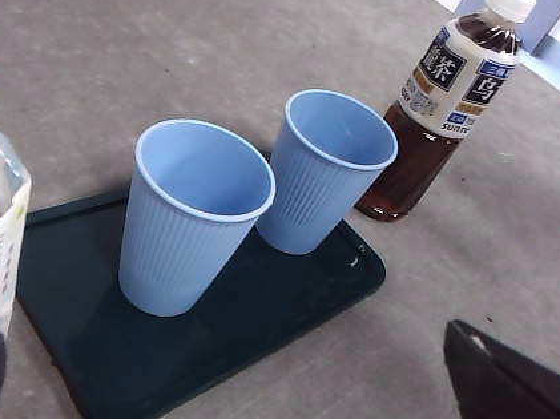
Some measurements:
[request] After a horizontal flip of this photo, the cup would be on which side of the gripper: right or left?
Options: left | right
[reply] left
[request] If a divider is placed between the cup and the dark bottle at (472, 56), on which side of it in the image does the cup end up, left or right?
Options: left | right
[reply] left
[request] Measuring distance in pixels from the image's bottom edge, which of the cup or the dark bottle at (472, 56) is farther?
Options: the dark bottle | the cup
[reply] the dark bottle
